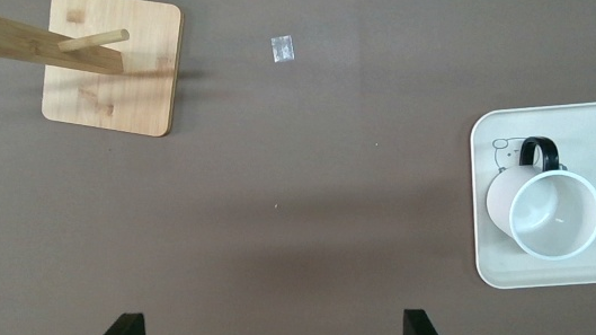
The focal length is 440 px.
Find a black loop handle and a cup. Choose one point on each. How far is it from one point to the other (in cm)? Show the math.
Black loop handle: pixel (550, 153), depth ~ 46.0 cm
Cup: pixel (546, 208), depth ~ 53.1 cm
Offset in the image plane ~ 7.5 cm
Depth offset = 53.1 - 46.0 = 7.1 cm
Distance = sqrt(offset in the image plane**2 + depth offset**2) = sqrt(7.5**2 + 7.1**2) = 10.3 cm
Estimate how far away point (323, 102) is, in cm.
53.3
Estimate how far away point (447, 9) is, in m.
0.516
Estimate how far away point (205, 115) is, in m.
0.541
